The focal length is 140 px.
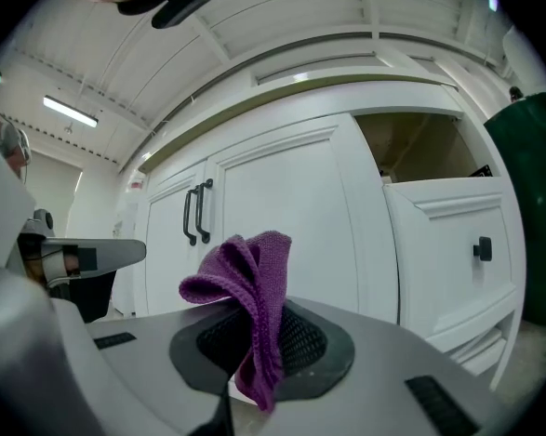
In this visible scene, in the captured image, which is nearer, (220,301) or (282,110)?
(220,301)

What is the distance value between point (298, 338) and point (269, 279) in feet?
0.13

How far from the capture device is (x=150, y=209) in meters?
0.34

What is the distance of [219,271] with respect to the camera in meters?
0.08

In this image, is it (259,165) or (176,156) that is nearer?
(259,165)

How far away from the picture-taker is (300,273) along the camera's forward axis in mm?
169

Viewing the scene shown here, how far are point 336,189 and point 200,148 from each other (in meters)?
0.32

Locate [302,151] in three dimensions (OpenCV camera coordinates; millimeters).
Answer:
(47, -103, 207)

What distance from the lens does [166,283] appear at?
0.815ft

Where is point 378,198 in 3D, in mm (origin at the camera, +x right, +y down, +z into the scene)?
(132, -26, 154)

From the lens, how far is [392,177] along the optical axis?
1.664 ft

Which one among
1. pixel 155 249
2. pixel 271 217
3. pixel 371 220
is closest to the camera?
pixel 371 220

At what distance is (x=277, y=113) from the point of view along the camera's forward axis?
0.24 m

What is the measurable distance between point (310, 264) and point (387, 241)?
3.86 inches

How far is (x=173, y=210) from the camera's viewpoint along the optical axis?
28.9cm

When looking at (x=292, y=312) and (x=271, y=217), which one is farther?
(x=271, y=217)

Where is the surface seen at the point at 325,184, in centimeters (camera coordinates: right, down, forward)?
(7.1, -4.6, 18.4)

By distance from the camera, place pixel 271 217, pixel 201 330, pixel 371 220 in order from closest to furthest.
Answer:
pixel 201 330
pixel 371 220
pixel 271 217

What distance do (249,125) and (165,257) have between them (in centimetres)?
34.5

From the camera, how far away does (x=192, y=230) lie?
0.807 ft

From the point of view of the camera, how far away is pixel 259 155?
0.23m

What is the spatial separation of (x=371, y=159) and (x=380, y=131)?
15.7cm

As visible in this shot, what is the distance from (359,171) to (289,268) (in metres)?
0.16
